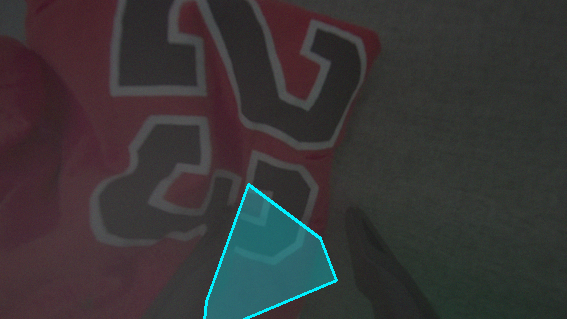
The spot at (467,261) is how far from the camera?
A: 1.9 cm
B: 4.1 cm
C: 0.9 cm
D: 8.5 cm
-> D
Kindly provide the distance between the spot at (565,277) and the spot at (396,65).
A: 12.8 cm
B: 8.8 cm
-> B
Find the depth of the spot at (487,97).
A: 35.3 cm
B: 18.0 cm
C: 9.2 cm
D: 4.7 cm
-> C
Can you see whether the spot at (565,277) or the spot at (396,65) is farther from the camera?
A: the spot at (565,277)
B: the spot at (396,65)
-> B
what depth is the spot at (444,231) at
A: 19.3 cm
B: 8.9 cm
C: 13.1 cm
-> B
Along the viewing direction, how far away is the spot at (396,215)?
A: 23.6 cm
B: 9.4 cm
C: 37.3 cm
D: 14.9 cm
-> B
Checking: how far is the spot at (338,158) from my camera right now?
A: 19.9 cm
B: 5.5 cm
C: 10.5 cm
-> C
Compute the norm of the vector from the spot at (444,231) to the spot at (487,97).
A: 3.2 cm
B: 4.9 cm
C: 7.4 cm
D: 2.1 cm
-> B
